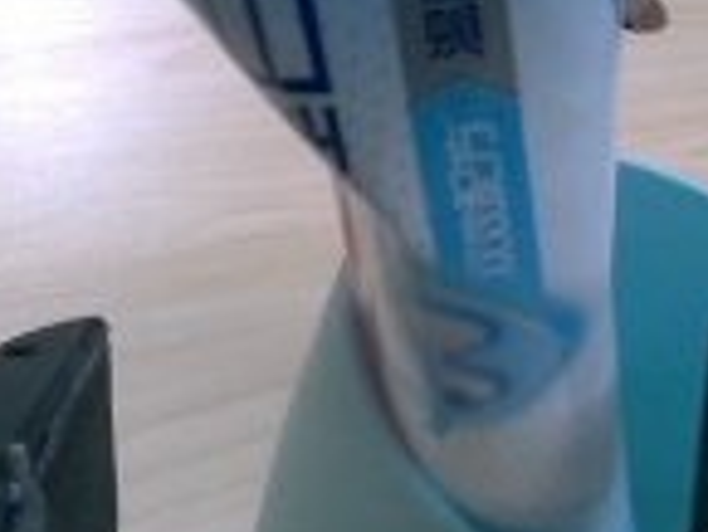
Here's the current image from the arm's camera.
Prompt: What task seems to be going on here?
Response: The gripper seems to be handling a white and blue tube, perhaps putting it into or taking it out of a teal container.

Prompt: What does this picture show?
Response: A blurry close-up shows a white tube-like package with blue markings in front of a teal object, above a light wood-grain surface, with a dark gripper part at the left edge.

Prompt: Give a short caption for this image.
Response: White and blue tube by a teal object

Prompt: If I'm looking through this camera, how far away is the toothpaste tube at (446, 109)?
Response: 7.4 centimetres

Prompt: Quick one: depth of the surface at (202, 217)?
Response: 27.8 centimetres

